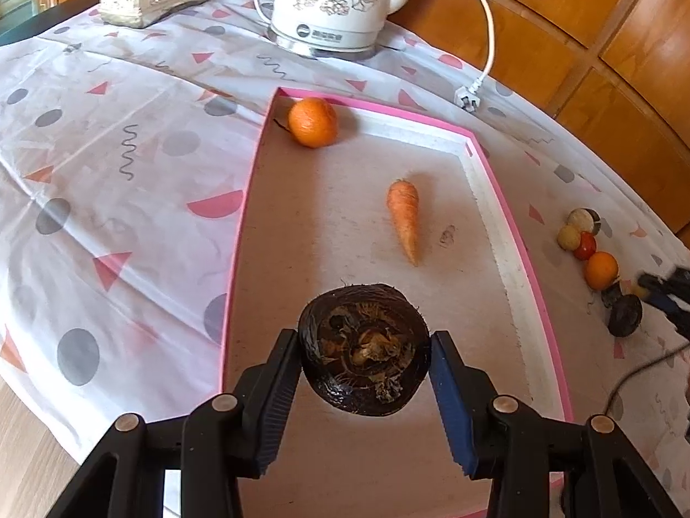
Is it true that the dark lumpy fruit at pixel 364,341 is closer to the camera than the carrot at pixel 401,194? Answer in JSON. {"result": "yes"}
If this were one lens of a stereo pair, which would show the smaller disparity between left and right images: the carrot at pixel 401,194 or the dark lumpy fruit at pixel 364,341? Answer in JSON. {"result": "the carrot"}
